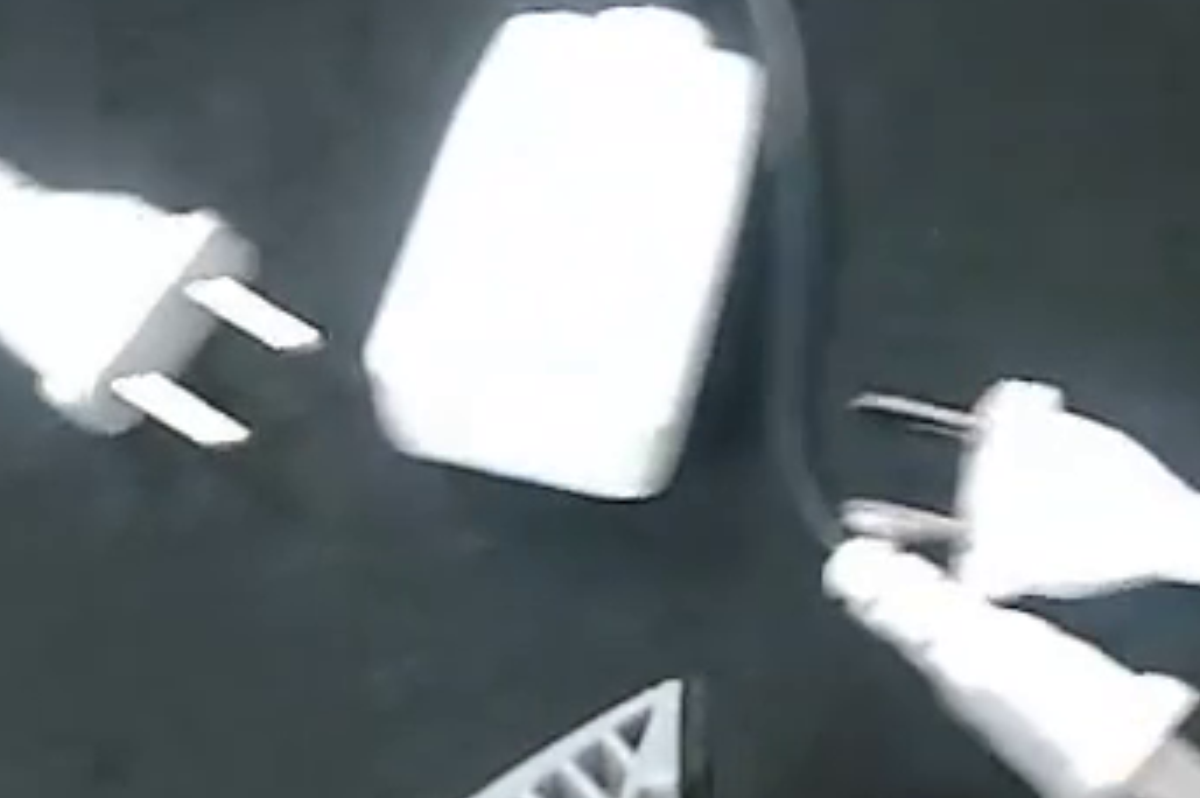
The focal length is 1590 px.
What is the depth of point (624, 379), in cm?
16.1
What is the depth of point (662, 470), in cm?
17.2
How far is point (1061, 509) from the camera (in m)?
0.172
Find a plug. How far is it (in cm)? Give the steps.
Pixel: (103, 288)
Endpoints: (9, 347), (150, 206)
Apparent size = √((150 - 9)² + (347 - 206)²) = 199 px
Real size ≈ 2.1 cm
Depth = focal length × real size / apparent size = 1590 × 2.1 / 199 = 16.8 cm
